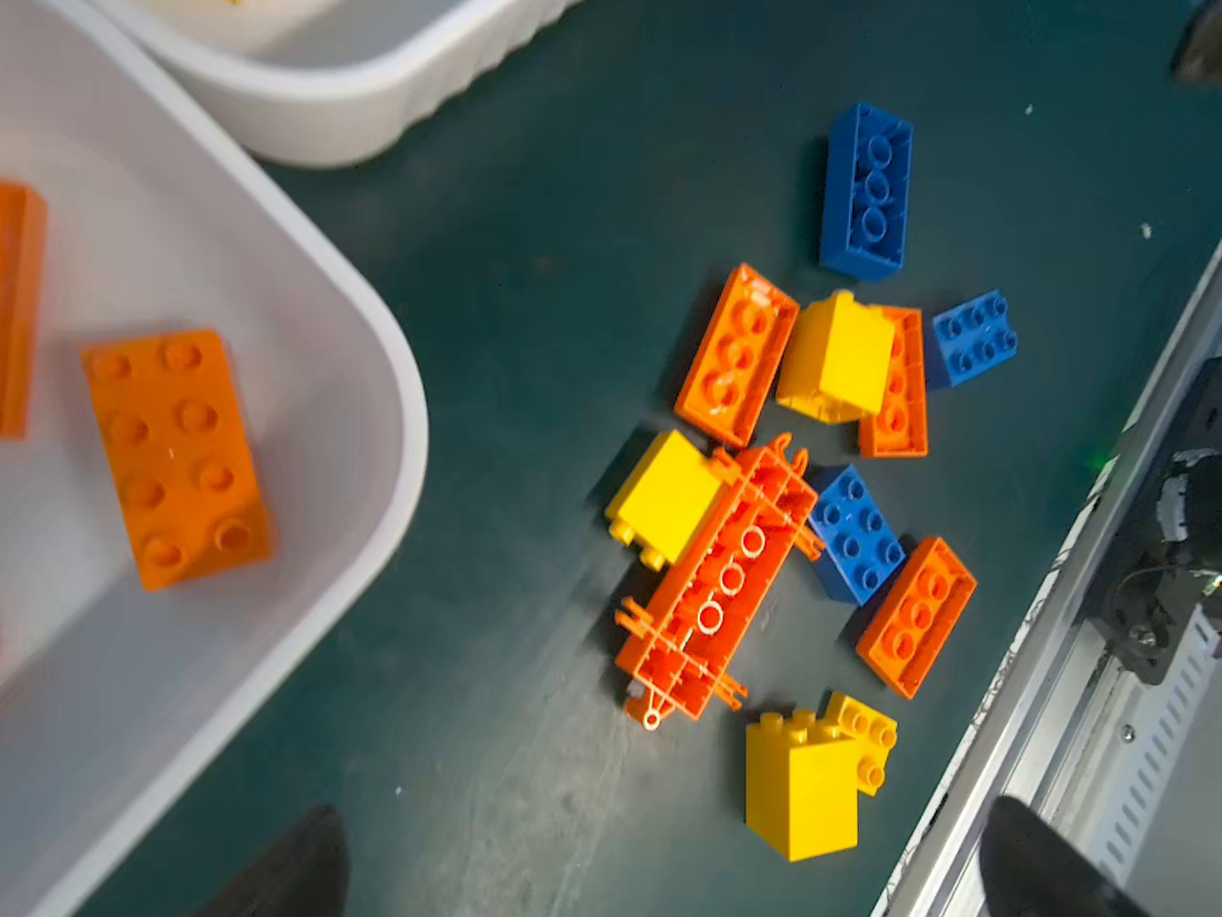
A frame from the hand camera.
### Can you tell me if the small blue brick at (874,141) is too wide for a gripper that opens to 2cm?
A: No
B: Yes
B

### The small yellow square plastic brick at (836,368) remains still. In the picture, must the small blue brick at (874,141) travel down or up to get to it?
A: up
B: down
B

